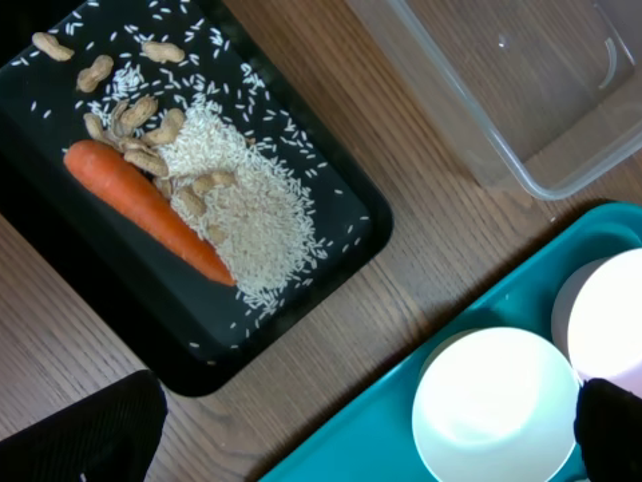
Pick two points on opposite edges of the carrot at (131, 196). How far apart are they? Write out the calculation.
Actual size: about 13.3 cm
Endpoints: (73, 144), (229, 284)
Apparent size = sqrt((229 - 73)^2 + (284 - 144)^2) = 210 px
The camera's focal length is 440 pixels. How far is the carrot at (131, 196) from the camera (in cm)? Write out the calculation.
Distance = focal length * actual size / apparent size = 440 * 13.3 / 210 = 27.9 cm
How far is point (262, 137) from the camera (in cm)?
31.1
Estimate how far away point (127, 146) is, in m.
0.289
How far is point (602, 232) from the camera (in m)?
0.340
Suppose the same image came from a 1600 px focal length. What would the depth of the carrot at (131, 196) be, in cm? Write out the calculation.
Distance = focal length * actual size / apparent size = 1600 * 13.3 / 210 = 101.3 cm
